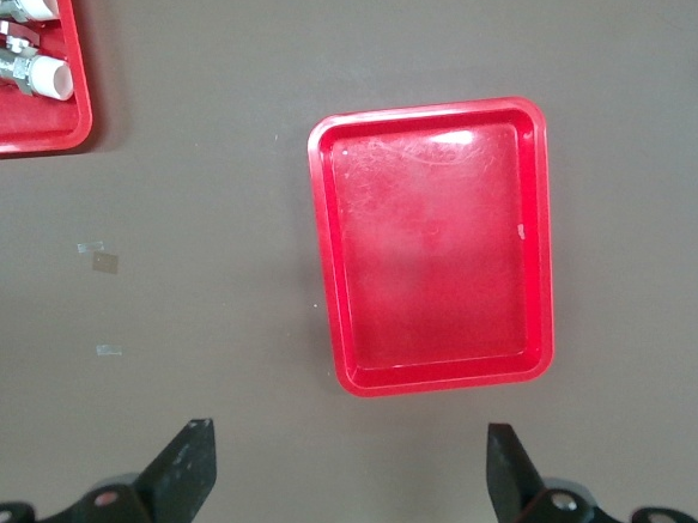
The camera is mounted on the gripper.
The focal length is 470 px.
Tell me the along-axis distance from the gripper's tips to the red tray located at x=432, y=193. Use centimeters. 40.1
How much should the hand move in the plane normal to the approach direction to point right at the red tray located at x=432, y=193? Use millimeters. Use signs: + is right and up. [+70, +98]
